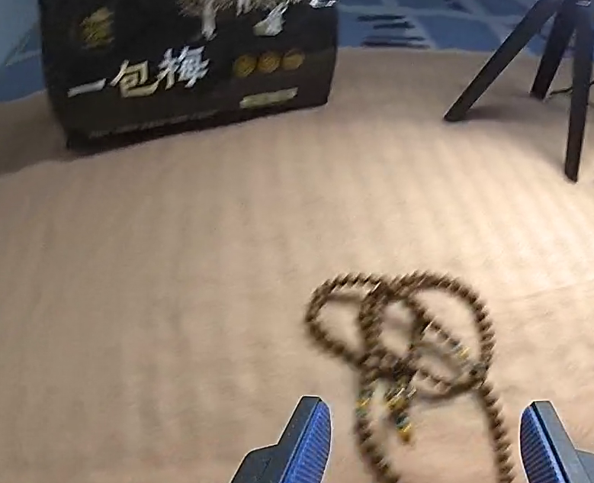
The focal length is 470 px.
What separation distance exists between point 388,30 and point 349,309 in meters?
0.43

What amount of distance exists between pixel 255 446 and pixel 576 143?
336 mm

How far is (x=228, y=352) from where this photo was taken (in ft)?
0.81

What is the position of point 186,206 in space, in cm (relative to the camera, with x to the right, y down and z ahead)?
(-7.8, -2.5, 32.1)

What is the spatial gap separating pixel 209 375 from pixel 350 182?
0.17m

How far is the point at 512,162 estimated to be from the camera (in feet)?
1.16

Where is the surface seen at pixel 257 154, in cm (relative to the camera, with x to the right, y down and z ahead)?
(-3.2, -6.6, 35.7)

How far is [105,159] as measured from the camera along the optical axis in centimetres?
36.0

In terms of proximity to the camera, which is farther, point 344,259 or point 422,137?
point 422,137

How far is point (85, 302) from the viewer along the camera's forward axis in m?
0.27

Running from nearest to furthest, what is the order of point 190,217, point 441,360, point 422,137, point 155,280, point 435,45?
1. point 441,360
2. point 155,280
3. point 190,217
4. point 422,137
5. point 435,45

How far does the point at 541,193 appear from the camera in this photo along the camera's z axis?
330mm

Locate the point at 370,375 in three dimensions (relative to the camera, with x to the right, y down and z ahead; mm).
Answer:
(36, 68, 232)

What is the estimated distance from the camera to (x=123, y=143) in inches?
14.67

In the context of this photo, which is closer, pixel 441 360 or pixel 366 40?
pixel 441 360

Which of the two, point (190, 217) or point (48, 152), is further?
point (48, 152)

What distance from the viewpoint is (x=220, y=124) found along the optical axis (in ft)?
1.26

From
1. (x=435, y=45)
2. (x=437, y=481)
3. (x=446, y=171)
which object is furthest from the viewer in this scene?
(x=435, y=45)

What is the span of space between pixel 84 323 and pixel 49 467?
0.09m

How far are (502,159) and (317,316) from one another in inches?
8.51

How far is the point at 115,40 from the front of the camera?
31.5 cm

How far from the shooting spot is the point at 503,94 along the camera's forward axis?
431 millimetres

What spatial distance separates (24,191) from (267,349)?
0.25 metres
